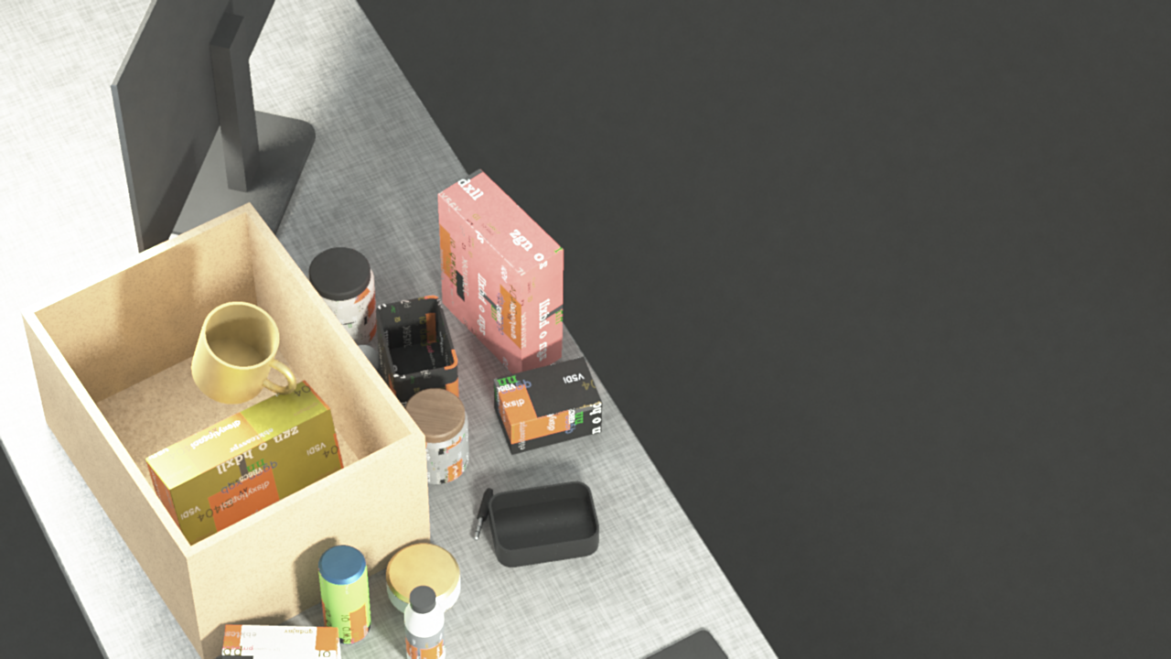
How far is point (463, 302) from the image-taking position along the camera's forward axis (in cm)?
365.9

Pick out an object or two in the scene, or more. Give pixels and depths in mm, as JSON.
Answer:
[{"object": "jar", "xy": [441, 433], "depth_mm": 3475}, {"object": "box", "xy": [547, 405], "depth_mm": 3546}]

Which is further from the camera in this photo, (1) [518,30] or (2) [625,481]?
(1) [518,30]

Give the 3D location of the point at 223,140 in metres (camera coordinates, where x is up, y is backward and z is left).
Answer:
(0.236, -3.735, 0.453)

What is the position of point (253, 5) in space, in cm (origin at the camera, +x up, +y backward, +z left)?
(40.7, -375.4, 41.7)

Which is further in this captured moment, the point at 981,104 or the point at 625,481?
the point at 981,104

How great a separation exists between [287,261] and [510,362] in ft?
1.071

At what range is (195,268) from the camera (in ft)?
11.605

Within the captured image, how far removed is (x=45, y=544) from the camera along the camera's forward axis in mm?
4577

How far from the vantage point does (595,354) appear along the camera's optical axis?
4.811 m

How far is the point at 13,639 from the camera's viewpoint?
4474 millimetres

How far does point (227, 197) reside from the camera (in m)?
3.802

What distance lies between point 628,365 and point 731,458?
0.241 m

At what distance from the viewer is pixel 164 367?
3.640 metres

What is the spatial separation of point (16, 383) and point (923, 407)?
1667 millimetres

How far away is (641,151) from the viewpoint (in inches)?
199.72

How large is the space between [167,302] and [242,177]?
0.944 feet
